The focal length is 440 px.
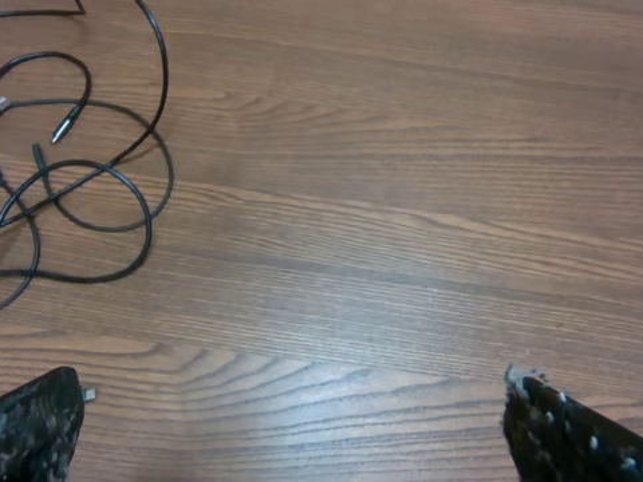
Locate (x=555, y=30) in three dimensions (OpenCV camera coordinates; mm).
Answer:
(317, -287, 604)

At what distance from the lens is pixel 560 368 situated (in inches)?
15.90

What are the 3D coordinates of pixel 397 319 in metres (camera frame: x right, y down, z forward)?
(0.068, 0.072, 0.402)

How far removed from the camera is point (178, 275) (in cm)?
38.9

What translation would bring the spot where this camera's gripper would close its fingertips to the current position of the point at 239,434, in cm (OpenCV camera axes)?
(-6.0, 12.0, 24.8)

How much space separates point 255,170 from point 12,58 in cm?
30.7

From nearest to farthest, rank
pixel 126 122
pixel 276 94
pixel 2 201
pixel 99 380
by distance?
pixel 99 380
pixel 2 201
pixel 126 122
pixel 276 94

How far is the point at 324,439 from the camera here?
0.351m

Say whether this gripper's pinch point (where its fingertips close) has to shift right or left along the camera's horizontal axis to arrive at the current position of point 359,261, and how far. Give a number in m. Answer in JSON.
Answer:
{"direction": "right", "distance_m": 0.041}

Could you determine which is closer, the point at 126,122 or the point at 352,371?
the point at 352,371

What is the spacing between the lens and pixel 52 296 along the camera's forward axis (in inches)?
14.36

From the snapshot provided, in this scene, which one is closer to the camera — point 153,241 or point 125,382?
point 125,382

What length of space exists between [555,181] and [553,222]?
2.15 inches

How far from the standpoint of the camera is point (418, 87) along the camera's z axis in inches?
20.71

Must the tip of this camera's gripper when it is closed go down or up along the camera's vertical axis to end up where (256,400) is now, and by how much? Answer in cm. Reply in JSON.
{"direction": "down", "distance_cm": 9.8}

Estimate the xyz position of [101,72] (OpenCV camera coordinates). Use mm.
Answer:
(-247, -188, 472)

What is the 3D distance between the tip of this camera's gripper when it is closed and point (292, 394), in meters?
0.283

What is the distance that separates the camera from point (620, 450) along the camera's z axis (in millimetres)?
66

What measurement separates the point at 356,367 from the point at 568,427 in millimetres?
312

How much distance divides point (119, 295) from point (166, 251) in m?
0.056

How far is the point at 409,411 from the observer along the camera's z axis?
369 millimetres

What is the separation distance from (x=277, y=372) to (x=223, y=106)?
0.956 ft

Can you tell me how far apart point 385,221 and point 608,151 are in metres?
0.296

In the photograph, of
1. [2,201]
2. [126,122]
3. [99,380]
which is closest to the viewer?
[99,380]

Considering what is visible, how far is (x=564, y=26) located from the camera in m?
0.611

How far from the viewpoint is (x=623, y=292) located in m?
0.446
